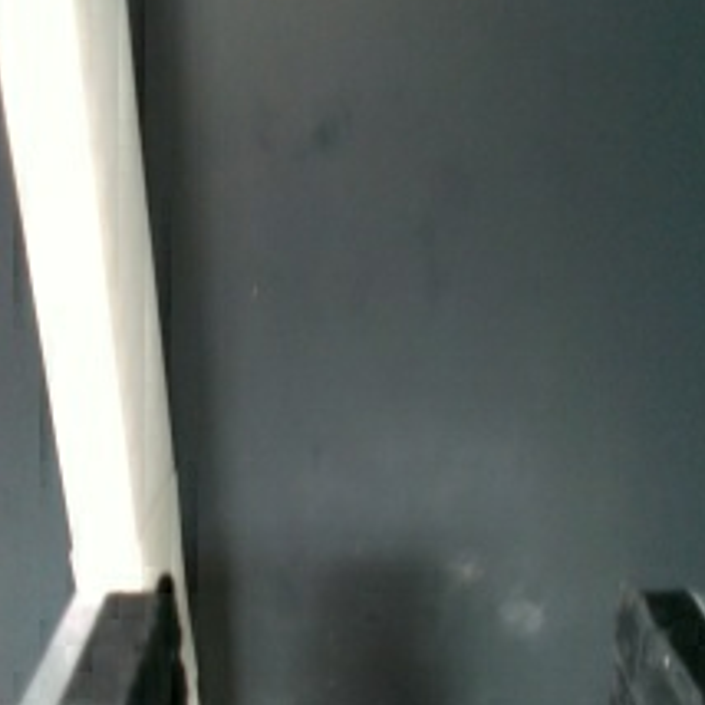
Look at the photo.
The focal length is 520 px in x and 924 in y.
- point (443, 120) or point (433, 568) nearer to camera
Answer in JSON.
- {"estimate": "point (443, 120)"}
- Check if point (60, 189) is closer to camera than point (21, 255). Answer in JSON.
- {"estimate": true}
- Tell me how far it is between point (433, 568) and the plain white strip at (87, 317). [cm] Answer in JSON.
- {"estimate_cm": 12.2}
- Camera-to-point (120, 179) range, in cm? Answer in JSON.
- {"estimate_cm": 15.3}
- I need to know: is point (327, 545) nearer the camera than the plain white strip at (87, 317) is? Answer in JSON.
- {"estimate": false}
